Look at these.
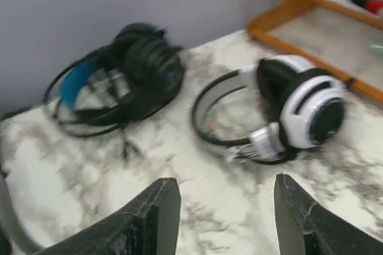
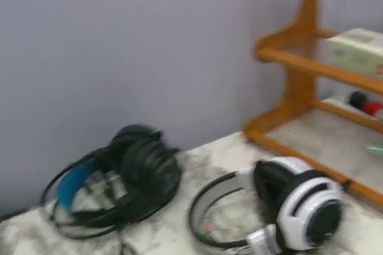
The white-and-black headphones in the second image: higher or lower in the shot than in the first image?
lower
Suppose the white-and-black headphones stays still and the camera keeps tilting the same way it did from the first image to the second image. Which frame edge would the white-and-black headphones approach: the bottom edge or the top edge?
the bottom edge
